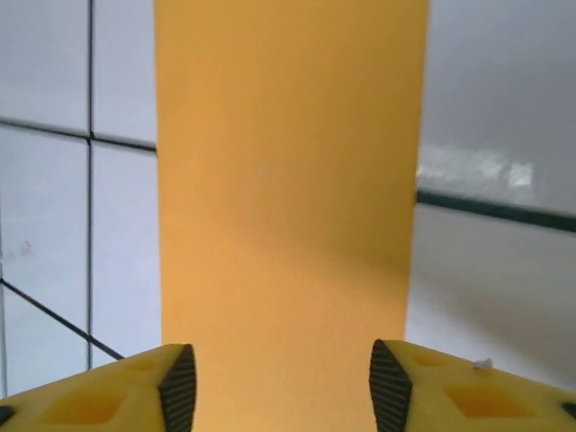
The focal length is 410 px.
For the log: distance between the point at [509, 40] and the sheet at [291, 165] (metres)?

About 0.064 m

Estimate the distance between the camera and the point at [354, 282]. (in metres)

About 0.121 m

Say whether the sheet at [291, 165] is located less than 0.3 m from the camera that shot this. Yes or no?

Yes

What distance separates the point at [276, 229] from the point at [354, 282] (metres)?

About 0.030 m

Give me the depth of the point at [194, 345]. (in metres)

About 0.162 m

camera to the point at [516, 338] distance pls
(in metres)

About 0.100 m

